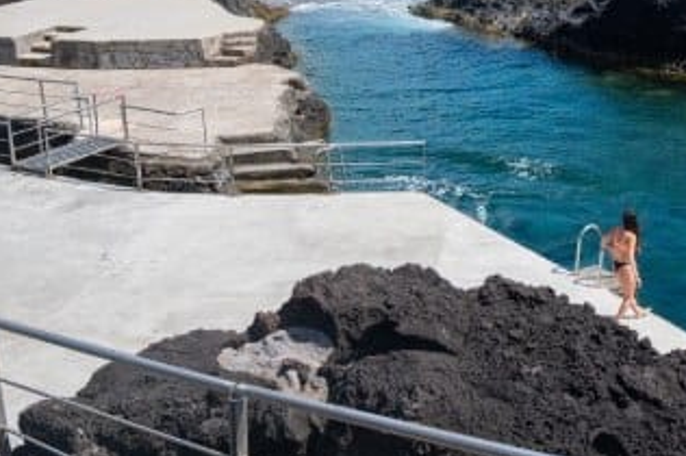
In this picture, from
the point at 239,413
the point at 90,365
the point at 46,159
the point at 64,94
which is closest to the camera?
the point at 239,413

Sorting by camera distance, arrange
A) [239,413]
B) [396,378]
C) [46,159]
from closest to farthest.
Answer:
[239,413], [396,378], [46,159]

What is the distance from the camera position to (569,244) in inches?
637

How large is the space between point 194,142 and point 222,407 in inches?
444

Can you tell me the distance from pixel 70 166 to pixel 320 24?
2004cm

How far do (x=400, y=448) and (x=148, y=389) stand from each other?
208 centimetres

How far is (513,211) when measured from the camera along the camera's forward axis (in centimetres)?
1791

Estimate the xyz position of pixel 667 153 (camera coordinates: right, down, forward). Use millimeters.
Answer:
(7515, -1699, 21161)

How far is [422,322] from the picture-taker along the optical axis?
21.3 feet

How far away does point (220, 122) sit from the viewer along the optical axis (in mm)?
17804

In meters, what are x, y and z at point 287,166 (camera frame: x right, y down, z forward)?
(-0.93, -1.09, 16.73)

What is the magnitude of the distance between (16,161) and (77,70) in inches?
289

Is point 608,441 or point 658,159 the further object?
point 658,159

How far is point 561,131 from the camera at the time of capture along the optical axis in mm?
22904

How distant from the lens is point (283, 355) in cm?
735

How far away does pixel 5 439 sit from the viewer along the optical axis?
6.19 metres

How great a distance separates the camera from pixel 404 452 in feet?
16.8

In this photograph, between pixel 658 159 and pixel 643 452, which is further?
pixel 658 159

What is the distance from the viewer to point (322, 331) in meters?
7.51

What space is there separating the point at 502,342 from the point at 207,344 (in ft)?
8.57

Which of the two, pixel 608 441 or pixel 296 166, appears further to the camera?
pixel 296 166

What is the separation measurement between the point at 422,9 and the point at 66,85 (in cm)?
1977

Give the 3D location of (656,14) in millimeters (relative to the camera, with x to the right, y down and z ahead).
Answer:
(10046, -6828, 28916)
